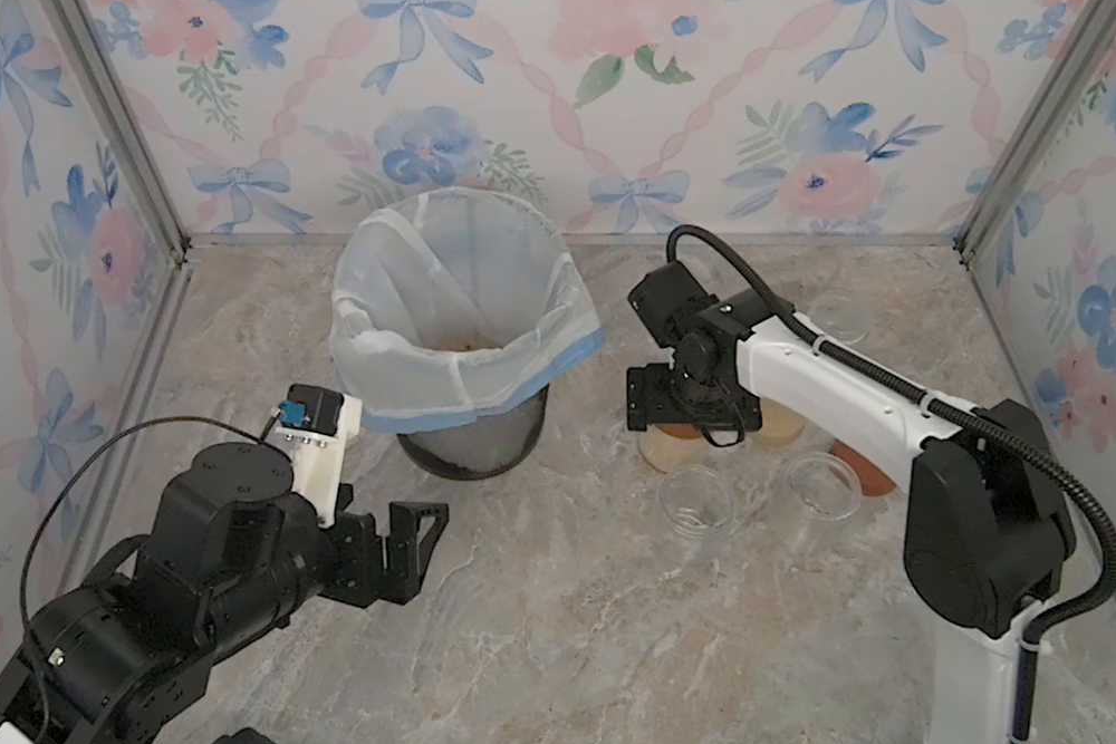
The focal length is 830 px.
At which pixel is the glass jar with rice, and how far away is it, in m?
(691, 498), 0.970 m
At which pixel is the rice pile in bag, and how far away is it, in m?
(467, 339), 1.053 m
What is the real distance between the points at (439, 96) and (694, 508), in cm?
60.4
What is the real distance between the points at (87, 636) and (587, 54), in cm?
84.6
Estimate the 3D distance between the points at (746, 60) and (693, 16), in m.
0.098
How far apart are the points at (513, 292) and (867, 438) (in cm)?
43.1
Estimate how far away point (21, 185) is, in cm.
90.8
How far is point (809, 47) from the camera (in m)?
1.033
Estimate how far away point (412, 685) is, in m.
0.843
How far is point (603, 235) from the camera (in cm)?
125.7
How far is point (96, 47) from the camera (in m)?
1.001
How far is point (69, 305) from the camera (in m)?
1.004
